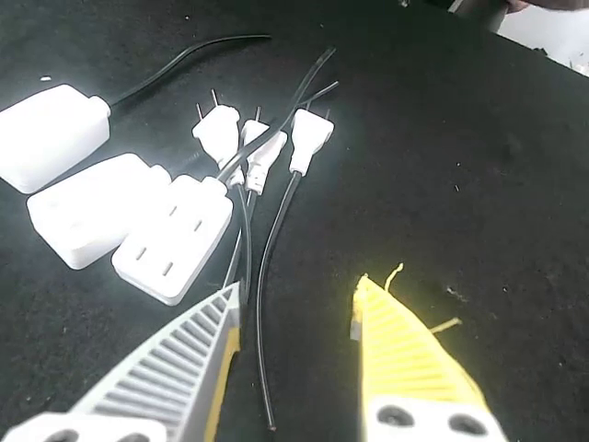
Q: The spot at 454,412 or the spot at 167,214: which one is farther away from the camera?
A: The spot at 167,214.
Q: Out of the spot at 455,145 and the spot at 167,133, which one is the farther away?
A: The spot at 455,145.
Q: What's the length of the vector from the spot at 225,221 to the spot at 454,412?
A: 126 mm.
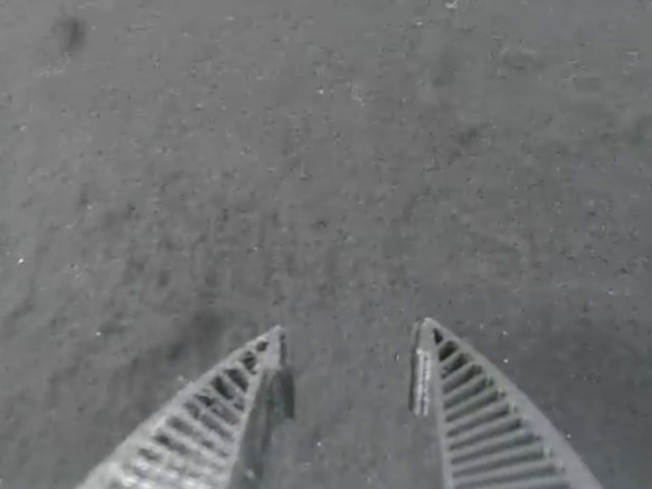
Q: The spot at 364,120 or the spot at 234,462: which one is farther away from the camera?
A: The spot at 364,120.
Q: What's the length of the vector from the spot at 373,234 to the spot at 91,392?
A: 102 mm.
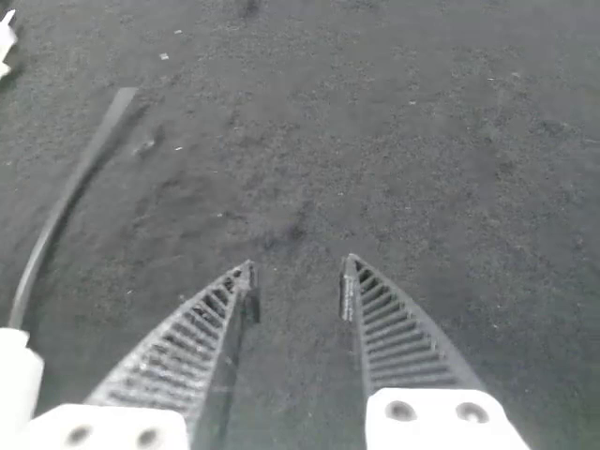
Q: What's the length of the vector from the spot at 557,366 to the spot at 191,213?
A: 168 mm.
